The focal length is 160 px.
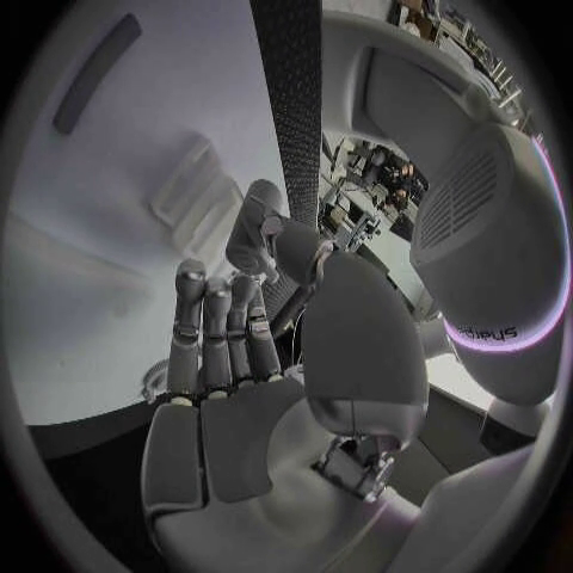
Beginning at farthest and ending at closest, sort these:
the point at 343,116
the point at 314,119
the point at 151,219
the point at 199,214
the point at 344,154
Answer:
the point at 344,154, the point at 343,116, the point at 314,119, the point at 199,214, the point at 151,219

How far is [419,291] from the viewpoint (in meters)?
2.571

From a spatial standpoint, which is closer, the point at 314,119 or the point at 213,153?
the point at 213,153

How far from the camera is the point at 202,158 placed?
0.095 meters

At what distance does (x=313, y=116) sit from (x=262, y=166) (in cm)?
9.3

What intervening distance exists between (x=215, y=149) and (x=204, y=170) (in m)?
0.015

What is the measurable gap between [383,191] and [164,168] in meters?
2.918

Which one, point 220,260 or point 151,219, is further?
point 220,260

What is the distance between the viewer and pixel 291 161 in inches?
7.29

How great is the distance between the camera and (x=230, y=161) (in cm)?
11.8

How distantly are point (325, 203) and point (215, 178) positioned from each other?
1239mm

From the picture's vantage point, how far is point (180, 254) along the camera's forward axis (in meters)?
0.134

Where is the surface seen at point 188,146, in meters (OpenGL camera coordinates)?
(-0.065, 0.077, -0.083)

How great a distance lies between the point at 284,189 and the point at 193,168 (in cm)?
13.1

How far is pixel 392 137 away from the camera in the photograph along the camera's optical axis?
196 millimetres

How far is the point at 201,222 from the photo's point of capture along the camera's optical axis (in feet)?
0.380

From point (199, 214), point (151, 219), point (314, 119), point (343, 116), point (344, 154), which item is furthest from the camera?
point (344, 154)

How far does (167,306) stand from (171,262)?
51mm

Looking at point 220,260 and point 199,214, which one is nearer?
point 199,214

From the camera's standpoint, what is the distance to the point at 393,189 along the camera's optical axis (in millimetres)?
1979

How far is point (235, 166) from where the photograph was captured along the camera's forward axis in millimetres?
125

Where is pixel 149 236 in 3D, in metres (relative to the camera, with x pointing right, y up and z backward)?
(-0.104, 0.031, -0.097)

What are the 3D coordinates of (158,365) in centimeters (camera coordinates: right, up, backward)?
(-18.8, -9.7, -18.6)
